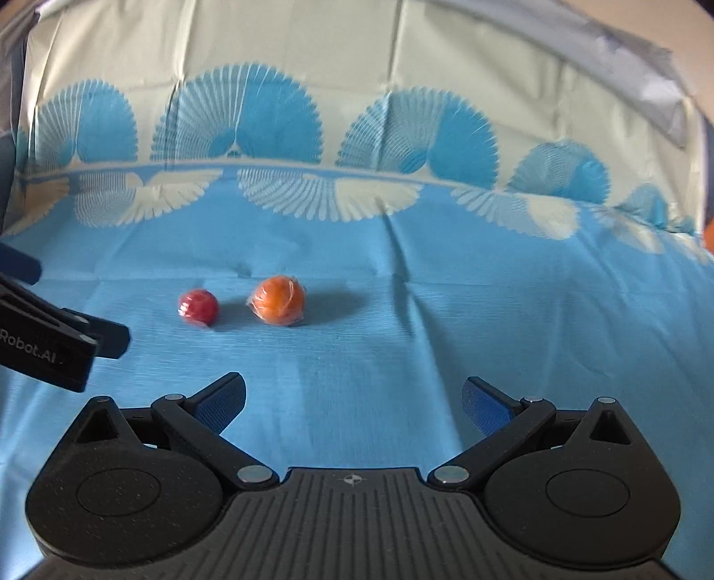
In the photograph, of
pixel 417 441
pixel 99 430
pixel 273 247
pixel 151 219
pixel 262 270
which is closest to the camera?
pixel 99 430

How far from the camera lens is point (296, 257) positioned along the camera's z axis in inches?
12.61

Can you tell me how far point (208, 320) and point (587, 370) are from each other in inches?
12.76

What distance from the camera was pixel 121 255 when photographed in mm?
303

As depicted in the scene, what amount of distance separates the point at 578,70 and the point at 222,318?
716 mm

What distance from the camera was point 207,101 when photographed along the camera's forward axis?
0.405 meters

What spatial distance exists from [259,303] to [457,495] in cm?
21.1

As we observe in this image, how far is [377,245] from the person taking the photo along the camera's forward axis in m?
0.349

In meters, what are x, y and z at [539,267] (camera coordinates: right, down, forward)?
(0.220, -0.039, 0.355)

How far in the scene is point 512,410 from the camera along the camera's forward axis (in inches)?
3.57

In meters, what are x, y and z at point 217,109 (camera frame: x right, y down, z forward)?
(-0.208, -0.288, 0.415)

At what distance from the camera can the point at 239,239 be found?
0.339 metres

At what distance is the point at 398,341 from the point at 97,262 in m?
0.333

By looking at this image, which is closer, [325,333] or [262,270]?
[325,333]

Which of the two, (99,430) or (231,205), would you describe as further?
(231,205)

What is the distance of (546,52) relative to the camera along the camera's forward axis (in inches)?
15.83

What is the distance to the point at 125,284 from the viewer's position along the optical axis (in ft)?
0.886
